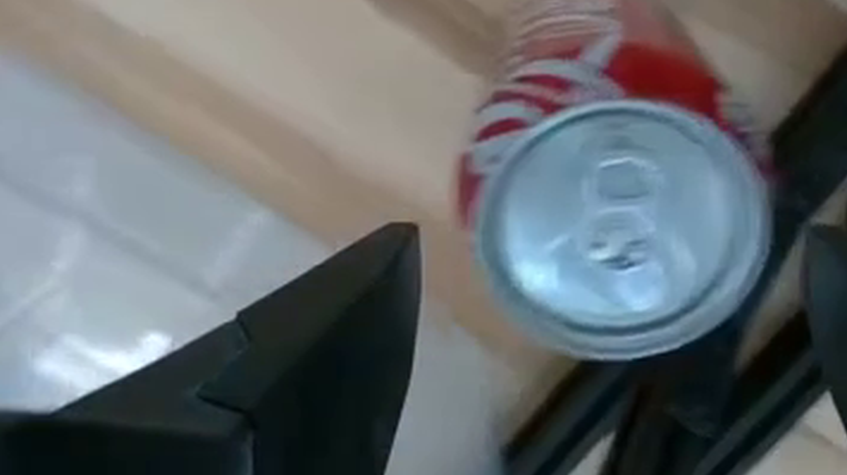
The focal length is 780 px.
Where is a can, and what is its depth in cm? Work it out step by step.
Pixel: (614, 170)
Edge pixels: (476, 240), (732, 96)
Size in the image = sqrt((732 - 476)^2 + (240 - 96)^2) = 294 px
Physical size ≈ 5.6 cm
Distance from the camera = focal length * physical size / size in the image = 780 * 5.6 / 294 = 14.9 cm
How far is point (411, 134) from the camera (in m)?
0.272
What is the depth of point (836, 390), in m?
0.096
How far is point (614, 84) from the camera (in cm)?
14.0
